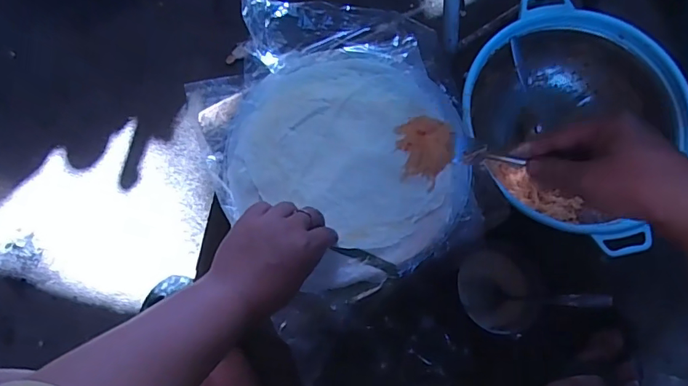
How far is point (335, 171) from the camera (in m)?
0.484
